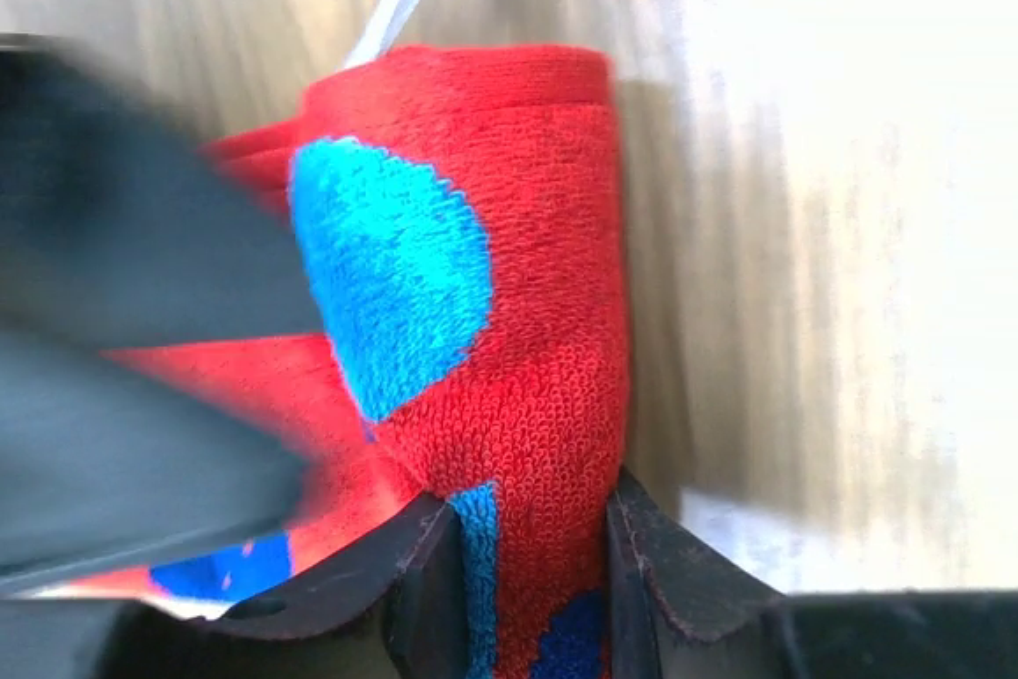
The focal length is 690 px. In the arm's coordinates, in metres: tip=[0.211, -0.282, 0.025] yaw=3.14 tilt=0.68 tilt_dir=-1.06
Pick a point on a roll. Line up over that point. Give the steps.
Roll: at (530, 319)
Where the gripper would land: (562, 452)
Offset right in the image ≈ 0.010 m, ignoring height (the point only appears left of the landing spot because of the viewpoint)
Offset up in the image ≈ 0.039 m
Image right, in the arm's axes = (cos(yaw), sin(yaw)) = (cos(3.14), sin(3.14)) = (-1.000, 0.002)
Image up, in the arm's axes = (-sin(yaw), cos(yaw)) = (-0.002, -1.000)
Move = offset right × image right + offset up × image up = 0.010 × (-1.000, 0.002) + 0.039 × (-0.002, -1.000) = (-0.010, -0.039) m
Goal = tip + move = (0.211, -0.282) + (-0.010, -0.039) = (0.201, -0.321) m
Length of the move = √((-0.010)² + (-0.039)²) = 0.040 m
Lined up before the move (within 0.02 m)? 0.040 ≥ 0.02, so no
